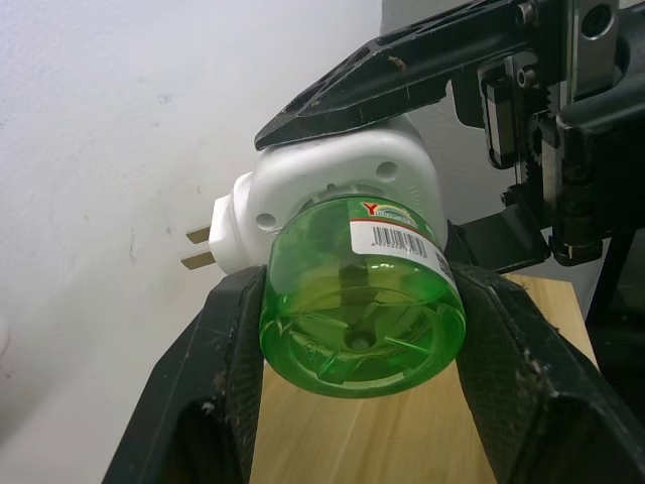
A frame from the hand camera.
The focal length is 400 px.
Width of the glossy green translucent plastic bottle greater than 0.91 in? (yes/no) yes
Guess how far the glossy green translucent plastic bottle is from the lens. 3.1 in
